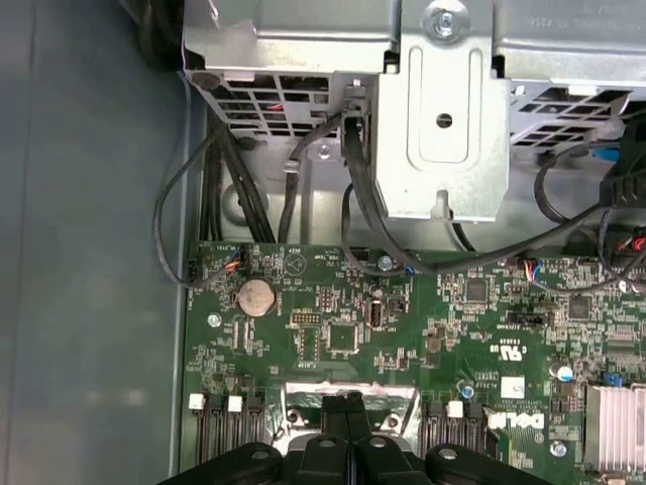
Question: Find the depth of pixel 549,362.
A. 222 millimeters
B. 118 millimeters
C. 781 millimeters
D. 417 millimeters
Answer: A.

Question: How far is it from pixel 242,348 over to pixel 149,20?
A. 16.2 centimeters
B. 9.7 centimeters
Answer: A.

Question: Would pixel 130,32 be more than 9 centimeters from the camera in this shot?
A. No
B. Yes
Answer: B.

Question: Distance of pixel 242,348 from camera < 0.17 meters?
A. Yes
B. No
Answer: B.

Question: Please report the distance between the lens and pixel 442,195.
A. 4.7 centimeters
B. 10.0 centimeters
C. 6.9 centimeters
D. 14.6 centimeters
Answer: D.

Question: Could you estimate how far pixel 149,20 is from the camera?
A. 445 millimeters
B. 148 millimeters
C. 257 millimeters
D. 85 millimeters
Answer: B.

